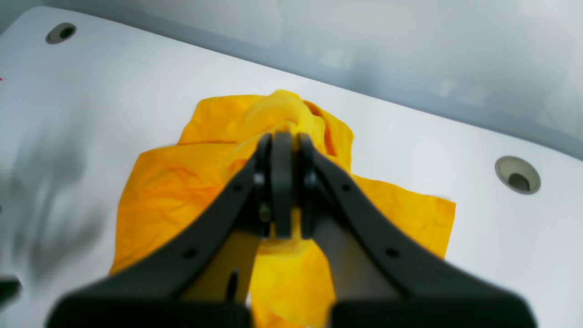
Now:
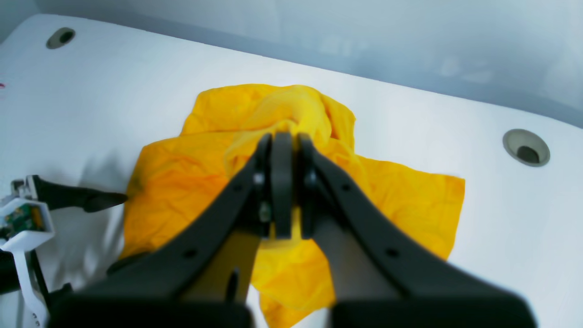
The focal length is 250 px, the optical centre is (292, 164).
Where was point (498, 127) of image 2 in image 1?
[490, 153]
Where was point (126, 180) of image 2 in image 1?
[120, 189]
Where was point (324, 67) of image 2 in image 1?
[325, 79]
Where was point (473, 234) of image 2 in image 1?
[460, 259]
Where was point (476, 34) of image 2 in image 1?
[475, 60]
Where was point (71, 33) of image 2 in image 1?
[72, 28]
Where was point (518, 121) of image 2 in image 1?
[510, 148]
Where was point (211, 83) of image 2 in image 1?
[211, 90]
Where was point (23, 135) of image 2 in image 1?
[18, 133]
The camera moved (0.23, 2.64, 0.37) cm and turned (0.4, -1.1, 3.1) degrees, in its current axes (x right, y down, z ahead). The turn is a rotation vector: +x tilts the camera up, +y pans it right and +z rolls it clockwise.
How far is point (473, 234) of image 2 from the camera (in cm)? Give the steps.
Same point in image 1: (460, 259)
Lens distortion: small
Corrected for the turn = (460, 259) rotated by (-0.4, 1.1, -3.1) degrees = (473, 253)
Shift in y = 253 - 234 = 19 px
Pixels from centre = 253 - 164 = 89 px
Depth = (focal length * move down - pixels from centre * move ahead) / shift = (250 * 2.64 - 89 * 0.37) / 19 = (660 - 32.93) / 19 = 627.07 / 19 = 33.0 cm
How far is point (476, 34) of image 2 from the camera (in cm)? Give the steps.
Same point in image 1: (475, 60)
Lens distortion: small
Corrected for the turn = (475, 60) rotated by (-0.4, 1.1, -3.1) degrees = (476, 51)
Shift in y = 51 - 34 = 17 px
Pixels from centre = 51 - 164 = -113 px
Depth = (focal length * move down - pixels from centre * move ahead) / shift = (250 * 2.64 - (-113) * 0.37) / 17 = (660 - (-41.81)) / 17 = 701.81 / 17 = 41.3 cm
